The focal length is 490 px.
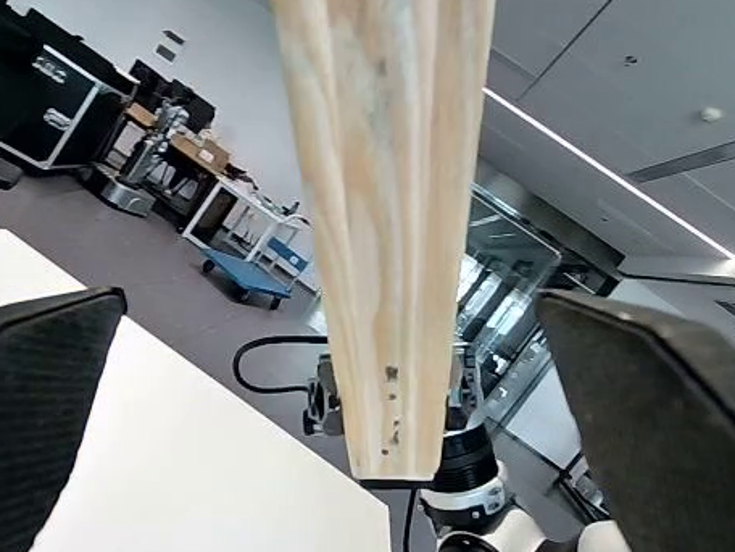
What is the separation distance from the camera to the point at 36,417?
6.4 cm

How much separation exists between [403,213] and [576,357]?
4.3 centimetres

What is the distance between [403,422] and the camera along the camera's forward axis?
0.552 feet

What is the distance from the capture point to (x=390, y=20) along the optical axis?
3.08 inches

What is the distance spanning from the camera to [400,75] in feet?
0.28

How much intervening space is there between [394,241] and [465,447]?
1.058ft

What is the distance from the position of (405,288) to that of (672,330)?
0.194 feet

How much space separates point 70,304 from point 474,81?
0.260 feet

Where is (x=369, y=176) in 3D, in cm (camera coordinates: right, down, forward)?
(0.0, -2.0, 9.8)

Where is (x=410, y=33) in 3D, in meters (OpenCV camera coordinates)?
(0.007, -0.040, 0.080)

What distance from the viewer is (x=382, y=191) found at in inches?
3.98

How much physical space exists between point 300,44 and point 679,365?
7.2 cm

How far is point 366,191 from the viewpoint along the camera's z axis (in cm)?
10.1

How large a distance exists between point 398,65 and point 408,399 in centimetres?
10.6

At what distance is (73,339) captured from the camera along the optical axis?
0.07 m

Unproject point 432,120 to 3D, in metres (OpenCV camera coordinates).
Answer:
(0.012, -0.029, 0.092)

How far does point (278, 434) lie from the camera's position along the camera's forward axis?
2.253 feet

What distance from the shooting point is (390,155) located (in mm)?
94
